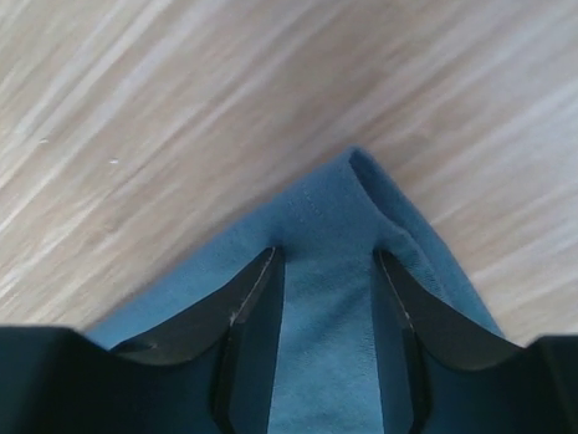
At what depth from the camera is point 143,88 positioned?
0.158m

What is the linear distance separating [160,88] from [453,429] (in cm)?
13.3

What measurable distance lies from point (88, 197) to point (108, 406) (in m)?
0.149

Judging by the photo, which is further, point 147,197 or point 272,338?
point 147,197

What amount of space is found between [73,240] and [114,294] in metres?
0.025

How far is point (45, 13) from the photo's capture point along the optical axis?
0.519 ft

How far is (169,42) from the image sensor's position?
0.150 metres

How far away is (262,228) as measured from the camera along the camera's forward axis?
15.6 centimetres

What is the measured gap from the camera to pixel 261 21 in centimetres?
14.0

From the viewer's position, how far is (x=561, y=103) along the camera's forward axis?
12.4 cm

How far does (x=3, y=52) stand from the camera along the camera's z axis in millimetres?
168

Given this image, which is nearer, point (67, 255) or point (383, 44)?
point (383, 44)

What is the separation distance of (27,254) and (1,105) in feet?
0.190

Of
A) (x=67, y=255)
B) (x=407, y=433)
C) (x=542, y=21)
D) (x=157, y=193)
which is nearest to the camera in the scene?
(x=407, y=433)

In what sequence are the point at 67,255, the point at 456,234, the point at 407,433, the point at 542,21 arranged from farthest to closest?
1. the point at 67,255
2. the point at 456,234
3. the point at 542,21
4. the point at 407,433

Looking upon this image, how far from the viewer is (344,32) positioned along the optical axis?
0.134 meters

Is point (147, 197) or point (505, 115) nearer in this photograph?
point (505, 115)

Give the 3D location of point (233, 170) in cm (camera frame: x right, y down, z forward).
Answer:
(-1.8, -1.5, 16.0)

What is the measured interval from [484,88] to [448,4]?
2.5 cm

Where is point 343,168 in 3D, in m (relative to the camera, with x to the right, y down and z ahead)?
(0.016, -0.014, 0.142)

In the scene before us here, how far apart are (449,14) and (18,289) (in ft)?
0.628

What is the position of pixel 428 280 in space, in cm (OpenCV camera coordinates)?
(4.3, 2.0, 14.8)

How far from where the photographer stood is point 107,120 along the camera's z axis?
6.53 inches
